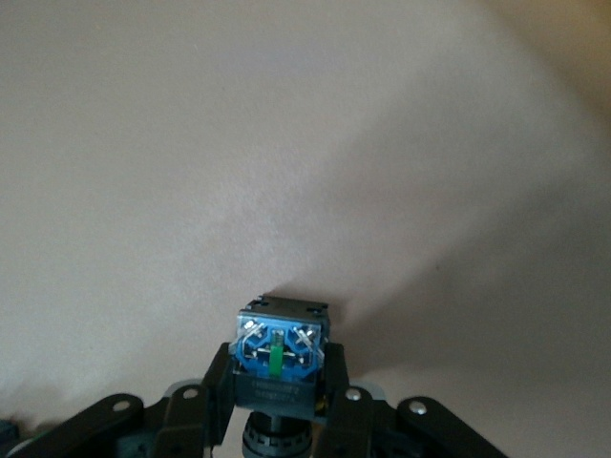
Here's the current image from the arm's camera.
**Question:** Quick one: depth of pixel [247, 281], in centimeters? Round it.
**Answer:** 17 centimeters.

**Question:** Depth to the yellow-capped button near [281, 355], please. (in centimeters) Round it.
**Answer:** 14 centimeters.

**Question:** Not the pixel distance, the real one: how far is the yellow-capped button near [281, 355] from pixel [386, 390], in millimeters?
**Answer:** 60 millimeters.

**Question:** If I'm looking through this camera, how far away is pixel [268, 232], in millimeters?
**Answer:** 170 millimeters.

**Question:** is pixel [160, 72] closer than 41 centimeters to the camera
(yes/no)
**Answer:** Yes.

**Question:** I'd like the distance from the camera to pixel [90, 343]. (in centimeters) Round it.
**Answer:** 19 centimeters.

